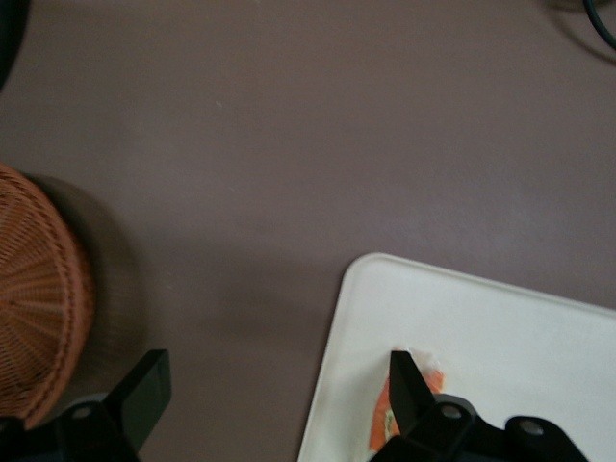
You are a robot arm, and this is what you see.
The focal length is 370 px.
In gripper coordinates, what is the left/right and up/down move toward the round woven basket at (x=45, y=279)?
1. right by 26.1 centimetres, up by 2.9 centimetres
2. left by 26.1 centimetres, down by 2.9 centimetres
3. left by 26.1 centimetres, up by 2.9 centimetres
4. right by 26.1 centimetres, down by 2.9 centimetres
2

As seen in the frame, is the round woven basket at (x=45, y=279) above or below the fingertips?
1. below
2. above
2

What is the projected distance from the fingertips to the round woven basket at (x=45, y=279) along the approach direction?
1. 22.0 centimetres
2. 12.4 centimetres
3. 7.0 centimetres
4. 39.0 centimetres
1

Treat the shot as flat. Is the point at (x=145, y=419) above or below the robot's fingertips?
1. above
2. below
2

